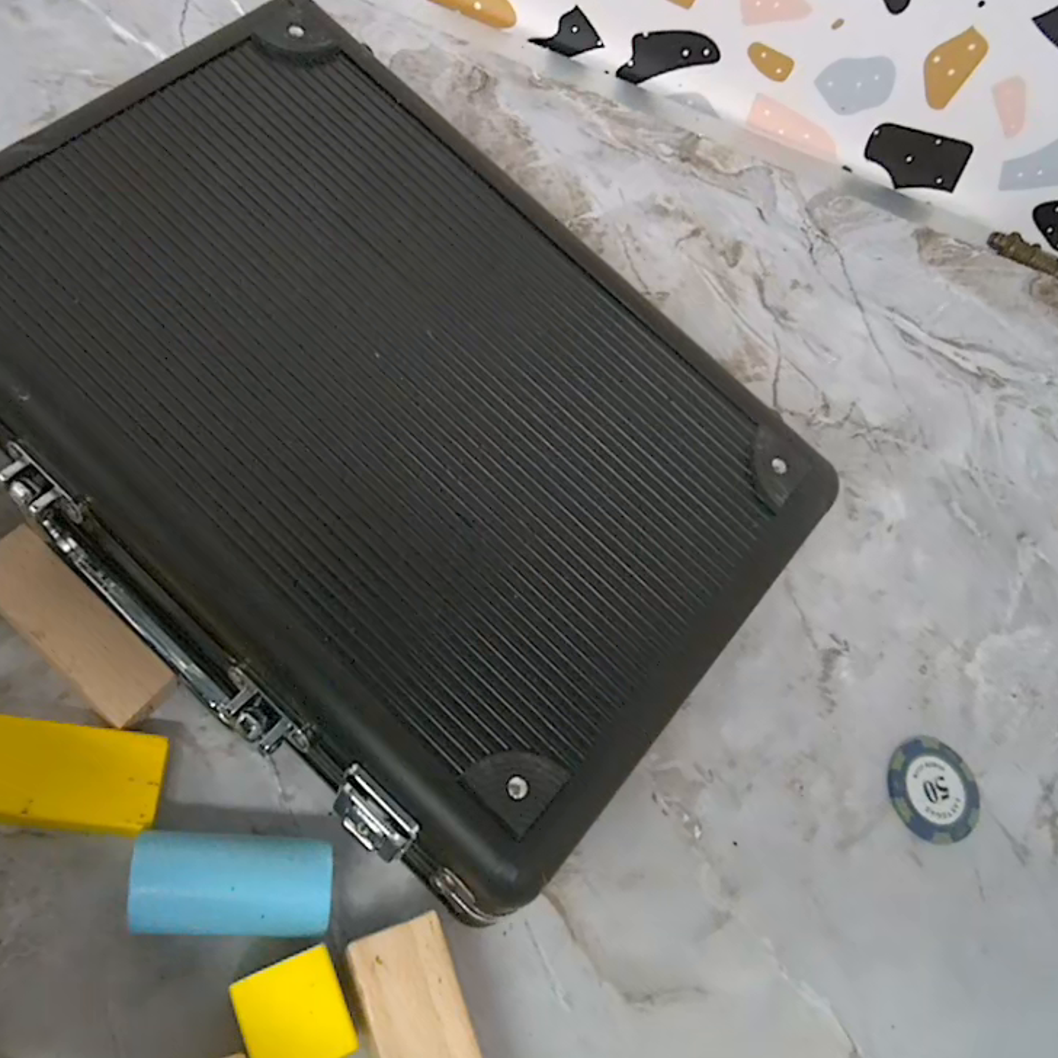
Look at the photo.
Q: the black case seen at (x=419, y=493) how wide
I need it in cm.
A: Something like 28.9 centimeters.
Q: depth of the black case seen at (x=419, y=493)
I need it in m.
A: Close to 0.325 meters.
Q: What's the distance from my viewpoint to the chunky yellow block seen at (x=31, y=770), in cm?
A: Estimated at 30.9 centimeters.
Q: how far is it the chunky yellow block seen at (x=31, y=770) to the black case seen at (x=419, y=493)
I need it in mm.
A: Close to 148 millimeters.
